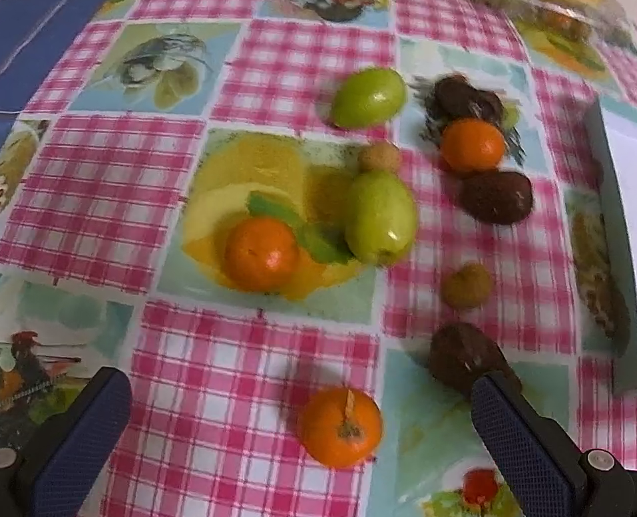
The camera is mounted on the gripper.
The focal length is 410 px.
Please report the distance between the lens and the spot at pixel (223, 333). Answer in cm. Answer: 19.6
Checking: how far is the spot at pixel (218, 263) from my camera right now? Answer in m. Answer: 0.211
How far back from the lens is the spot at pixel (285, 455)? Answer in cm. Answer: 17.2
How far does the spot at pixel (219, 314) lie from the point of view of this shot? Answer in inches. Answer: 7.9
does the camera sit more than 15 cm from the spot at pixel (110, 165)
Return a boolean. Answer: true
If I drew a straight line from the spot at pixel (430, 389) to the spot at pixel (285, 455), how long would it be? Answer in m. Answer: 0.077
